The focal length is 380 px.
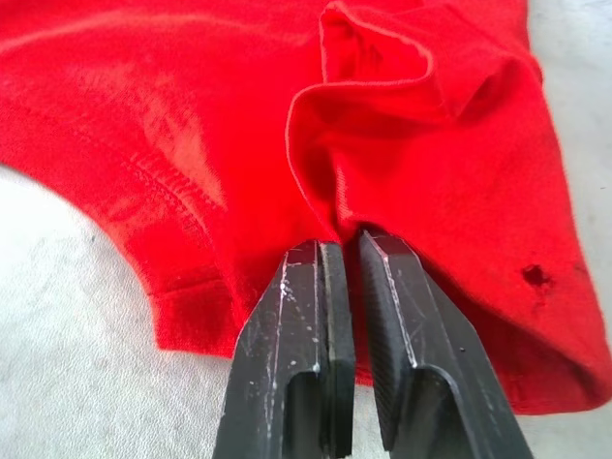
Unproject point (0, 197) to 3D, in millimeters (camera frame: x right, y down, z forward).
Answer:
(-89, -9, 110)

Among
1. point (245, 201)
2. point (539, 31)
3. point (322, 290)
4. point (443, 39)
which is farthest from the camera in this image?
point (539, 31)

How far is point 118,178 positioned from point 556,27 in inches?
8.16

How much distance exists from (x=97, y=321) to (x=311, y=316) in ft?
0.21

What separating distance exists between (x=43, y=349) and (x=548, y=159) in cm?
14.9

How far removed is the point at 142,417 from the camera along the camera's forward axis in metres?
0.09

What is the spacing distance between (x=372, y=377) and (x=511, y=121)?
0.09 metres

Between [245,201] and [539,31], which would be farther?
[539,31]

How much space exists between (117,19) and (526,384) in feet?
0.54

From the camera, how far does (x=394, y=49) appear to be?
12.4 cm

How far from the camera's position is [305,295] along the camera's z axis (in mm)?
68

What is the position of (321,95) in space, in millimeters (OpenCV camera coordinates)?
(4, -37, 106)

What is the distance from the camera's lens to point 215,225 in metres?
0.09

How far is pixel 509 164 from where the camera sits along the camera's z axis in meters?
0.11

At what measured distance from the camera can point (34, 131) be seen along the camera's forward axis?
0.11 meters

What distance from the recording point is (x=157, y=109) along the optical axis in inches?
4.43

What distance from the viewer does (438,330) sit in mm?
61

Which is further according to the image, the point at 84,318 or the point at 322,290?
the point at 84,318

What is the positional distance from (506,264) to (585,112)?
102mm

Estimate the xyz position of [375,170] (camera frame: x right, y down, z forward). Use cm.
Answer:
(1.9, -1.6, 10.5)

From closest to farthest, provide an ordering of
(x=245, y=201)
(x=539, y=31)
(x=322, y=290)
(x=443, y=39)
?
(x=322, y=290) → (x=245, y=201) → (x=443, y=39) → (x=539, y=31)

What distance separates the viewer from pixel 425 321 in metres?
0.06

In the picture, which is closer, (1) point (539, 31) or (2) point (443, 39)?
(2) point (443, 39)
